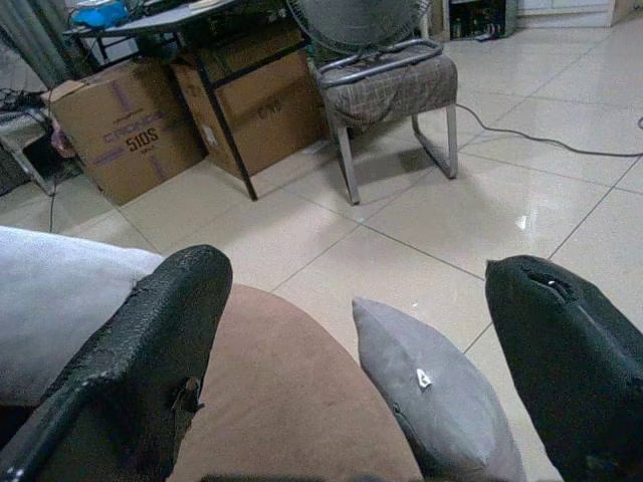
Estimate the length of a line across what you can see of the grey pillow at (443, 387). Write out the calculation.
Real size: about 12.8 cm
Edge pixels: (394, 416), (477, 368)
Size in pixels = sqrt((477 - 394)^2 + (416 - 368)^2) = 96 px
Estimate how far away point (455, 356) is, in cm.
53.5
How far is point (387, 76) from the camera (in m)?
1.213
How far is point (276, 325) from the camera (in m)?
0.604
